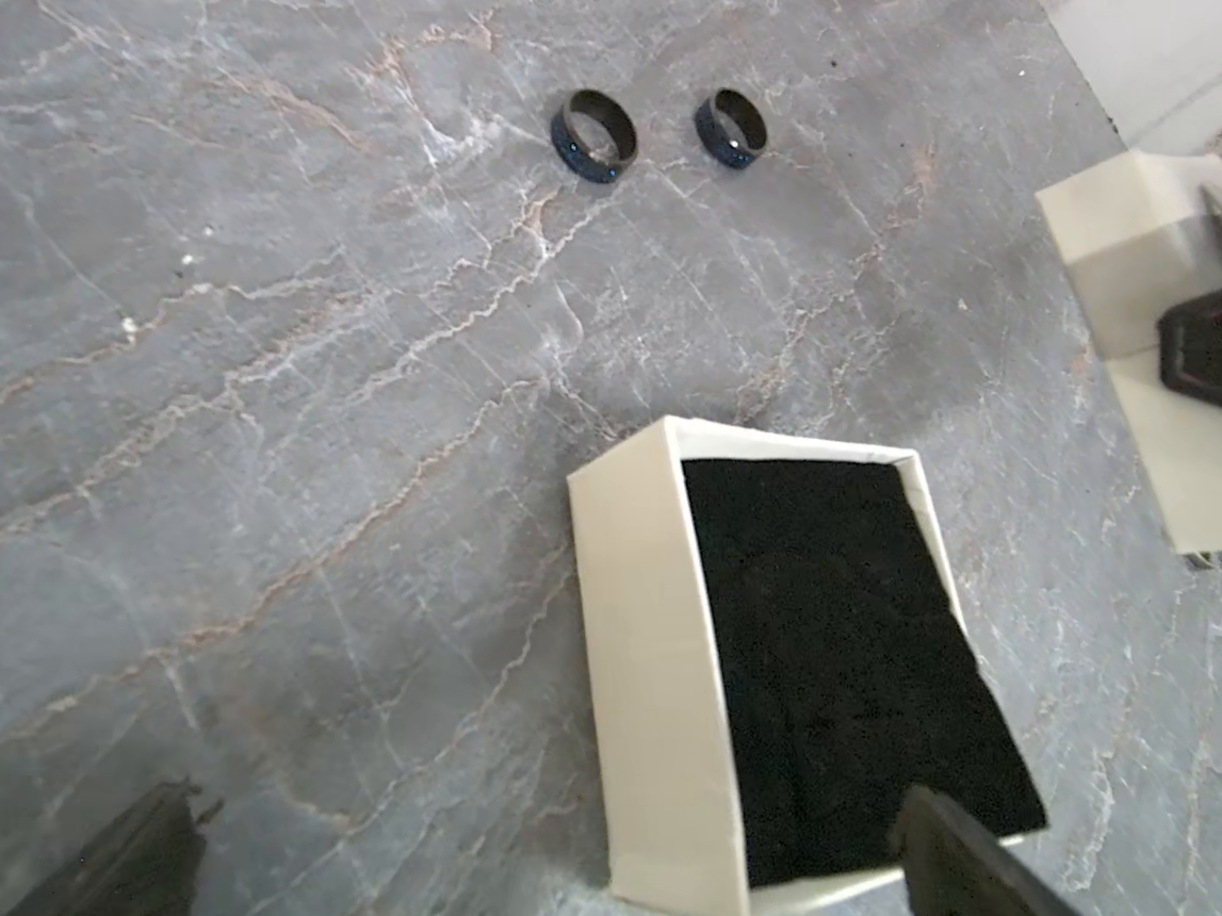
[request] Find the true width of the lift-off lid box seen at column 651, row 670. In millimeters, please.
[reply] Roughly 74 millimeters.
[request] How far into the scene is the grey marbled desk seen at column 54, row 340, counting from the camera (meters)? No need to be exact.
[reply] Roughly 0.11 meters.
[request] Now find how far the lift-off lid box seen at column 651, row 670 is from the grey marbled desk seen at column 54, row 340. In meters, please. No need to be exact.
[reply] Roughly 0.11 meters.
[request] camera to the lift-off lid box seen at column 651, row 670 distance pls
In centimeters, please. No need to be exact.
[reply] Roughly 12 centimeters.
